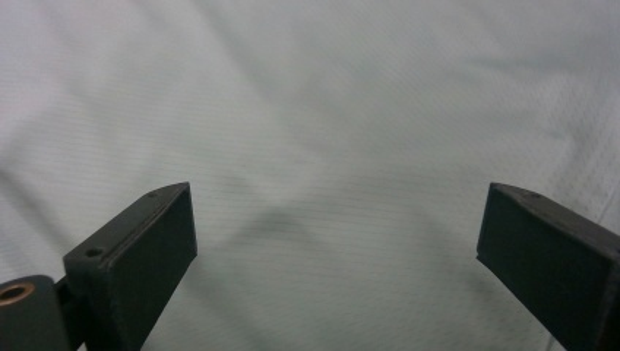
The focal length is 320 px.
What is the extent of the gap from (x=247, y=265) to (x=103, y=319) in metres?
0.08

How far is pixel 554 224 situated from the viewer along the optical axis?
7.1cm

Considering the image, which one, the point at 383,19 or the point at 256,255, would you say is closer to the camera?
the point at 256,255

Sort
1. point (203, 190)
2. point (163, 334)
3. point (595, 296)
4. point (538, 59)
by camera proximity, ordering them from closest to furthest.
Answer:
point (595, 296), point (163, 334), point (203, 190), point (538, 59)

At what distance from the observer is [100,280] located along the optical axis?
2.28 inches

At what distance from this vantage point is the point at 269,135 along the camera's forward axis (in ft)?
0.52

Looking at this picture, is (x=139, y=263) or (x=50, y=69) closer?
(x=139, y=263)

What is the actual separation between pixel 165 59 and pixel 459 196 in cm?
17.0

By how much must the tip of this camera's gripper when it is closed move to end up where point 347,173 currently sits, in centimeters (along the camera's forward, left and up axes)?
(3.7, -0.9, 0.7)

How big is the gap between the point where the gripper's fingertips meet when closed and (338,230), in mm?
32

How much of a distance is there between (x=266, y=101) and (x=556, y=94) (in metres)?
0.15

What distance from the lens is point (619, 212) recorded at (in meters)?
0.14

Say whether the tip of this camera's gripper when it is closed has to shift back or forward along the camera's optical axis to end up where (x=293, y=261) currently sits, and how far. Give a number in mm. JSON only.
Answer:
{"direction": "forward", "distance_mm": 22}

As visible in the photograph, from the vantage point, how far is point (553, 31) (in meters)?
0.18

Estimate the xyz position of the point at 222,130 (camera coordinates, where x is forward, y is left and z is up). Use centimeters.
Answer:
(15.9, 4.3, 2.2)

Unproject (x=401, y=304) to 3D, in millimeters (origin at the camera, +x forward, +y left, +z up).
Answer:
(128, -37, -52)

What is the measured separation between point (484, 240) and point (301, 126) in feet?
0.32

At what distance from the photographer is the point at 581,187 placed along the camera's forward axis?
5.64 inches

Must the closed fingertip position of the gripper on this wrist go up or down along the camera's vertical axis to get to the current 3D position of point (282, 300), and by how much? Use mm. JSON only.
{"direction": "down", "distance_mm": 44}

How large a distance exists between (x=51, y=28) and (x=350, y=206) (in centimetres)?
20.3

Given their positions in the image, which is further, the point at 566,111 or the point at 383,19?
the point at 383,19

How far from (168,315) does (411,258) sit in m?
0.10

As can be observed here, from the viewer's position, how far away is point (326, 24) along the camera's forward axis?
18.7 centimetres

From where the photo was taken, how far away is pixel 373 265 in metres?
0.13

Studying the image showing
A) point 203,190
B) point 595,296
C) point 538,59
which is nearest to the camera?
point 595,296

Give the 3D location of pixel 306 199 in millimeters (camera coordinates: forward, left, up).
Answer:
(145, 1, -11)

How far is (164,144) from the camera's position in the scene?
0.16 meters
